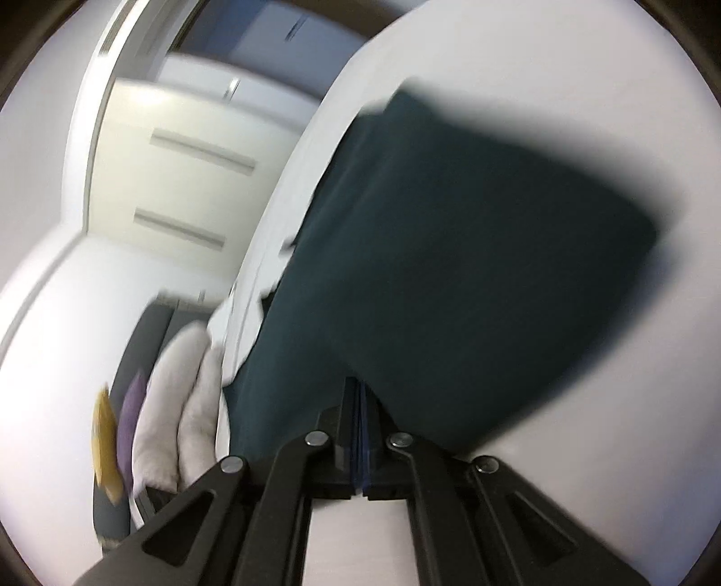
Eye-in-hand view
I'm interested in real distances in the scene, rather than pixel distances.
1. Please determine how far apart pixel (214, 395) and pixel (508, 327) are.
approx 40.0 inches
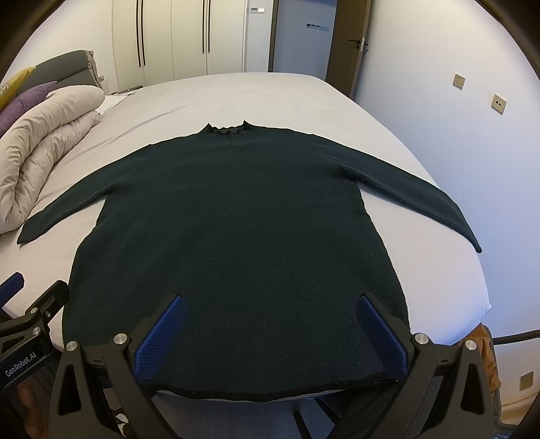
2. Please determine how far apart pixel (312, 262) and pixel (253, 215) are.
approx 4.0 inches
